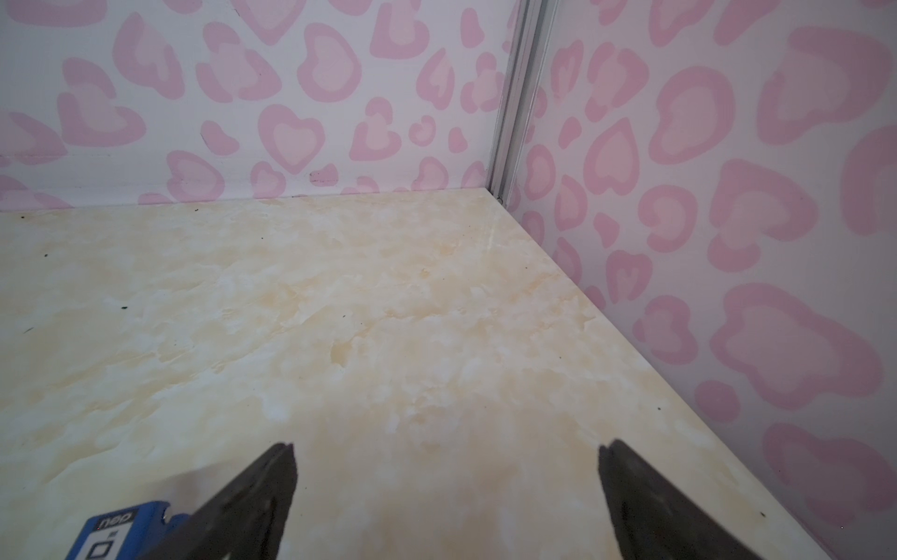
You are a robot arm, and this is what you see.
To grasp the blue stapler at pixel (117, 533), the jaws have to slide left.
The forward distance from the fingertips along the tool axis to the blue stapler at pixel (117, 533) is 0.8 cm.
The tool-frame vertical offset from the gripper line to the blue stapler at pixel (117, 533) comes out to 5.1 cm down.
